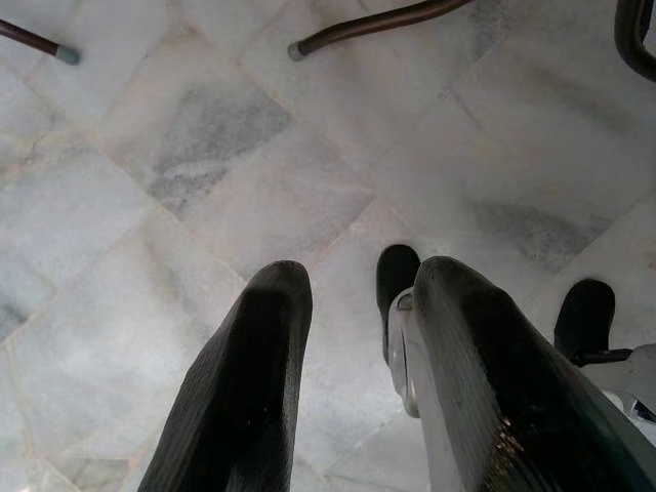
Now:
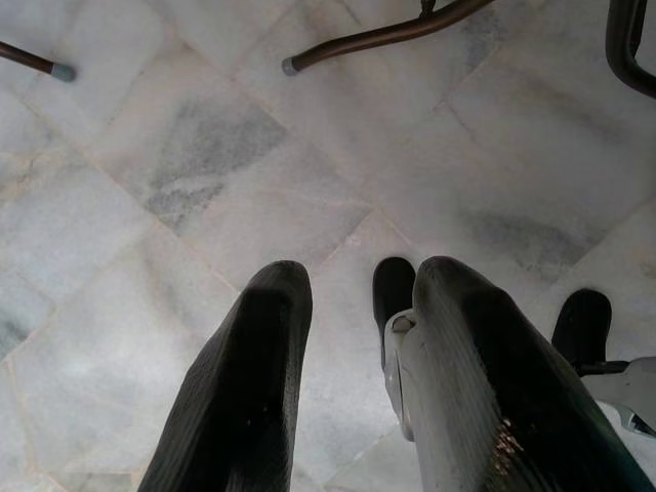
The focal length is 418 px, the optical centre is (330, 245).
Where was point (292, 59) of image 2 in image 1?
[298, 44]
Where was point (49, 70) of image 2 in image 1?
[54, 52]
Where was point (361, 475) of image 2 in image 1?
[361, 463]
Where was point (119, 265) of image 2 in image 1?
[120, 250]
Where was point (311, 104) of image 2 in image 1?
[316, 89]
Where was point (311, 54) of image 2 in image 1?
[317, 39]
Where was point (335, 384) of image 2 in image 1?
[336, 372]
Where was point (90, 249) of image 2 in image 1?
[92, 233]
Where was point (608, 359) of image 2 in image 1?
[611, 347]
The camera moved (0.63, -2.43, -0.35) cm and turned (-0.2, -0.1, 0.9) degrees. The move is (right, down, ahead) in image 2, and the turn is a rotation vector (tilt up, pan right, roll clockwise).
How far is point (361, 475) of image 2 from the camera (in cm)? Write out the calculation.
Same point in image 1: (361, 463)
Lens distortion: small
Without the rotation = (361, 463) rotated by (0.2, 0.1, -0.9) degrees = (365, 461)
Shift in y = 461 − 475 = -14 px
Pixels from centre = 461 − 245 = 216 px
Depth = (focal length × move down − pixels from centre × move ahead) / shift = (418 × (-2.43) − 216 × (-0.35)) / (-14) = (-1015.74 − (-75.6)) / (-14) = -940.14 / (-14) = 67.2 cm
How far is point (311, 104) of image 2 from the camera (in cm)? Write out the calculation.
Same point in image 1: (316, 89)
Lens distortion: small
Without the rotation = (316, 89) rotated by (0.2, 0.1, -0.9) degrees = (314, 88)
Shift in y = 88 − 104 = -16 px
Pixels from centre = 88 − 245 = -157 px
Depth = (focal length × move down − pixels from centre × move ahead) / shift = (418 × (-2.43) − (-157) × (-0.35)) / (-16) = (-1015.74 − 54.95) / (-16) = -1070.69 / (-16) = 66.9 cm
